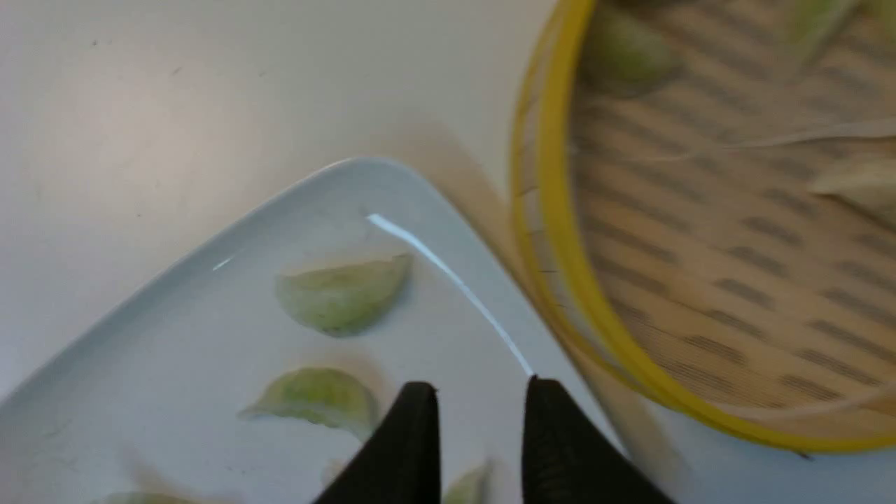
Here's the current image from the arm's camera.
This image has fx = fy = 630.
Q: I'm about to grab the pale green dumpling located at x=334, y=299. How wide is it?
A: 0.032 metres
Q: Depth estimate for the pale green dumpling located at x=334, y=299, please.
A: 0.292 metres
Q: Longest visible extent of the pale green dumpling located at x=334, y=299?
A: 0.053 metres
